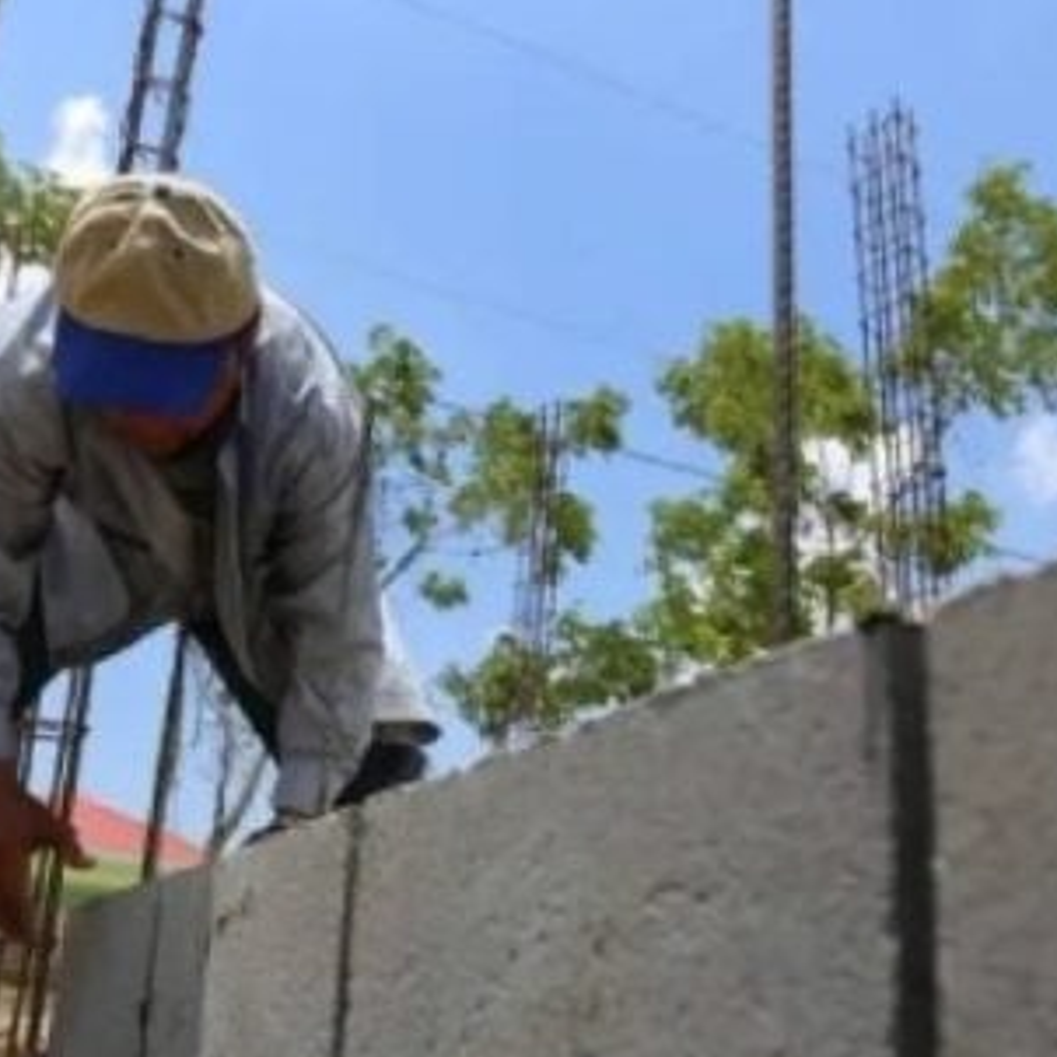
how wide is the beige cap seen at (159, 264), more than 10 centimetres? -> yes
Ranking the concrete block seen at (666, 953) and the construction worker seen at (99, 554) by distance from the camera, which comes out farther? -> the construction worker
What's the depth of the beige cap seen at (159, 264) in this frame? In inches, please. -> approx. 79.4 inches
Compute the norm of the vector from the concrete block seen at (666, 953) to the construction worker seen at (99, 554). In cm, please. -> approx. 115.9 centimetres
